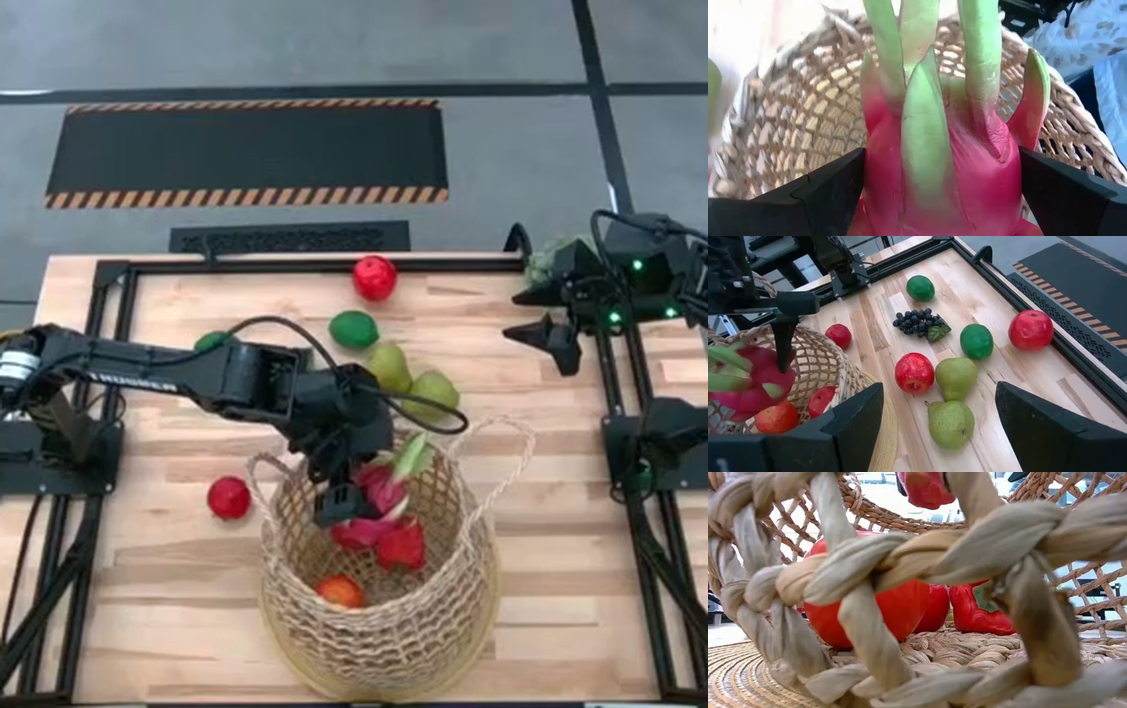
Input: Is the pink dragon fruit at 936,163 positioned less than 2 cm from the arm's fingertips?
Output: no
